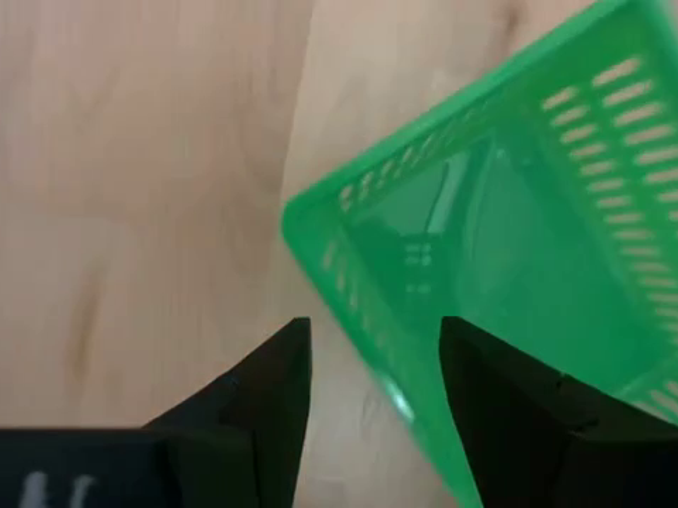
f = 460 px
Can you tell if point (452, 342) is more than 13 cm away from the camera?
no
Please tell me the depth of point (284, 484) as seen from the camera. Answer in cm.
~7.6 cm
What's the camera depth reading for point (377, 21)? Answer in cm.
~16.6 cm
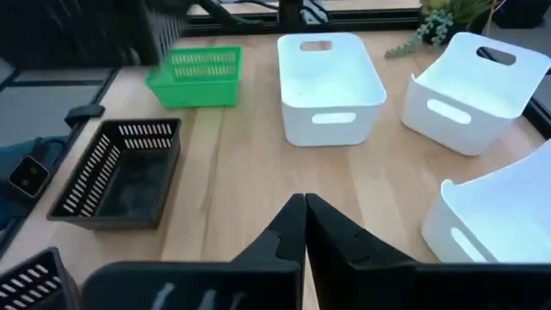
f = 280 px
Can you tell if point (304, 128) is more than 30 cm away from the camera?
yes
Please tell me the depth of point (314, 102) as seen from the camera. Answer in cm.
~46.2 cm
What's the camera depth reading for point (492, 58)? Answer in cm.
~47.1 cm
